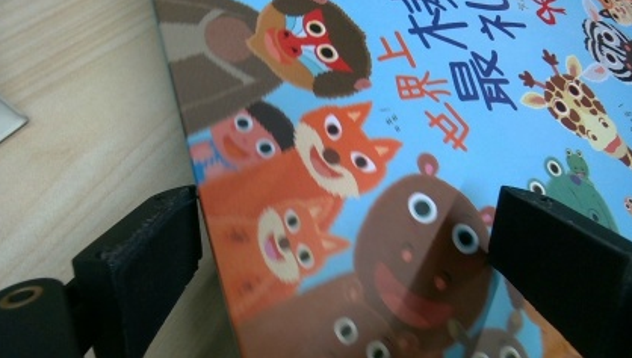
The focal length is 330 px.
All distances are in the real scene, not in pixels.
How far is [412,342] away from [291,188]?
0.052 metres

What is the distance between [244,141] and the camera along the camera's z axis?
0.305 feet

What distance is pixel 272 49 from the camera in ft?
0.346

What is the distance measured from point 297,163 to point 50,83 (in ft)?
0.336

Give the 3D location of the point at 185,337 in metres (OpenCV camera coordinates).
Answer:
(-0.042, 0.051, 0.105)

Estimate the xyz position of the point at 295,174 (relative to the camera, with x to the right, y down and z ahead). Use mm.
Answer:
(-6, -1, 93)

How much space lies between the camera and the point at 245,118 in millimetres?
95

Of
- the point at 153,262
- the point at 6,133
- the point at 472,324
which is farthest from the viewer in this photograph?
the point at 6,133

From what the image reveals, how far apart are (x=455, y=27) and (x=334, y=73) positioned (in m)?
0.067

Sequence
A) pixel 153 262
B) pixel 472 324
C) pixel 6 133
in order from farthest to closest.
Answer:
1. pixel 6 133
2. pixel 472 324
3. pixel 153 262

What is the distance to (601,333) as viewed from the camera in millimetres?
64

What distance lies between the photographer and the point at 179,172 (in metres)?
0.122

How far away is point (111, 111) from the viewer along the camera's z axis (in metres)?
0.123

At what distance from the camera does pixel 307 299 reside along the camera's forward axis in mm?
83

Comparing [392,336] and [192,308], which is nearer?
[392,336]

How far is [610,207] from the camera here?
0.399 ft

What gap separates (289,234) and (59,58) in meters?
0.117

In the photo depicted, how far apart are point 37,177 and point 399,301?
12.3cm

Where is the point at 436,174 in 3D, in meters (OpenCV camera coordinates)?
(0.037, -0.001, 0.102)

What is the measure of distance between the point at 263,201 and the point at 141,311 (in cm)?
3.8

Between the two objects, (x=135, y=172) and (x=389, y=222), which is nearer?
(x=389, y=222)

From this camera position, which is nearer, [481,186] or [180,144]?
[481,186]

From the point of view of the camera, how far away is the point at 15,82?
0.118m
